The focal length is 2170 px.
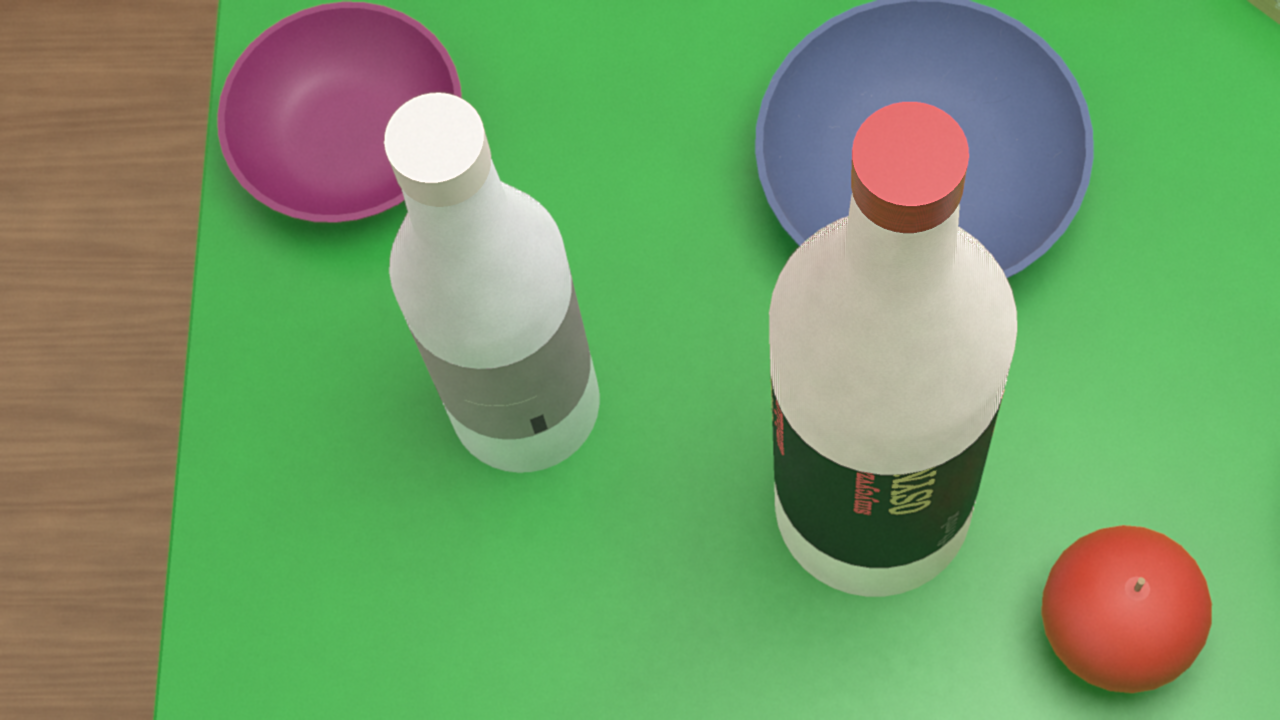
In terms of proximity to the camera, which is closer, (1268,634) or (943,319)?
(943,319)

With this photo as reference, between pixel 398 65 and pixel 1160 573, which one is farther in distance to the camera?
pixel 398 65

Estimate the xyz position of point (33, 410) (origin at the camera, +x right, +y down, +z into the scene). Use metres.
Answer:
(-0.511, 0.043, 1.828)

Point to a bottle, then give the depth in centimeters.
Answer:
(487, 293), 70.9 centimeters

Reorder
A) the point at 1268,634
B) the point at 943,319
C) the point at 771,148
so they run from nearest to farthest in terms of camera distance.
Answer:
the point at 943,319 < the point at 1268,634 < the point at 771,148

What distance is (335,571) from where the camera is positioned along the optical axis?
846mm

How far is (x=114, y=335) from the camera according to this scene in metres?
1.85

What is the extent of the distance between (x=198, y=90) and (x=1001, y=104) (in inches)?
46.39

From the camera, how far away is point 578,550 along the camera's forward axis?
33.15 inches

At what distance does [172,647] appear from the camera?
2.753 ft

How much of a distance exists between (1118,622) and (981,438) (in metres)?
0.11

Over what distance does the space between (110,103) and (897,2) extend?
119.8 cm

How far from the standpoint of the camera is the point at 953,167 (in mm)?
559

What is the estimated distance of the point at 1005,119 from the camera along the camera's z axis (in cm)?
88.8

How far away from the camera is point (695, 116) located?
90.6 centimetres

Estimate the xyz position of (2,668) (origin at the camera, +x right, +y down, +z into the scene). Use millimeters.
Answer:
(-514, 249, 1748)

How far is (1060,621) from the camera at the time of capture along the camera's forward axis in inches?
30.59

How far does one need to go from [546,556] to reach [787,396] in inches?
7.73
